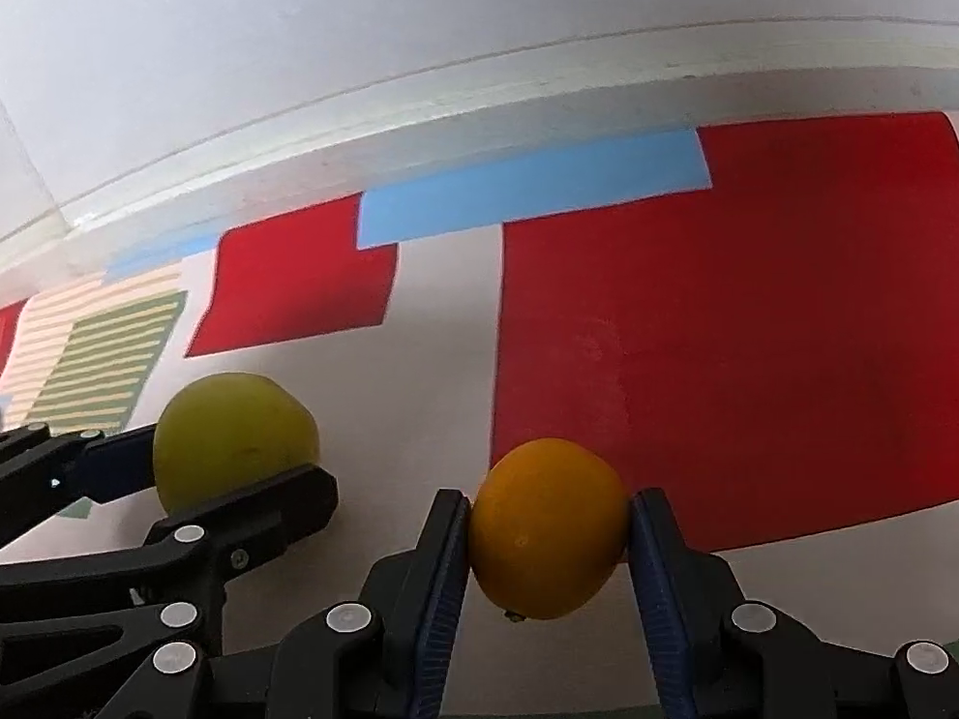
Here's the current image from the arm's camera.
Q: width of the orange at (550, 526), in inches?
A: 1.2 inches.
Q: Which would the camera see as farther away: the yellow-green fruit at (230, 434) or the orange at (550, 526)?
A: The yellow-green fruit.
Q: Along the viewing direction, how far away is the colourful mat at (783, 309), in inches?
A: 7.4 inches.
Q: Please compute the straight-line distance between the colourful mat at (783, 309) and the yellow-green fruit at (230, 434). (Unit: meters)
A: 0.175 meters.
